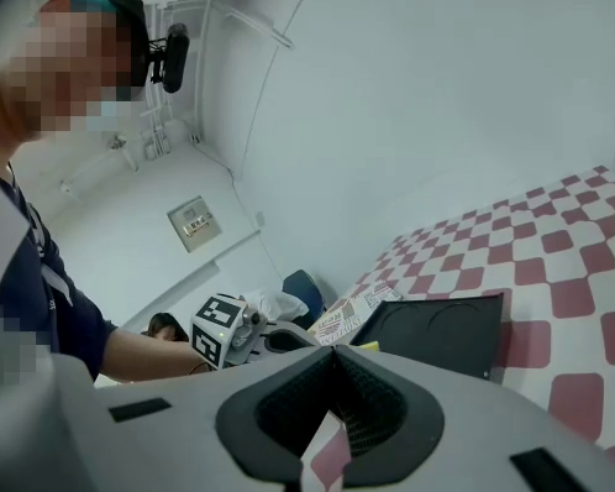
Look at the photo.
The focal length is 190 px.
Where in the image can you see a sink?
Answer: This image doesn't seem to have a sink in it.
Give a pixel on any box, and its distance along the optical axis in centimetres.
Answer: (441,330), 21.7 cm
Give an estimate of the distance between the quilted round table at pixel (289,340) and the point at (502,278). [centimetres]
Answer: The camera can't see the quilted round table from here.
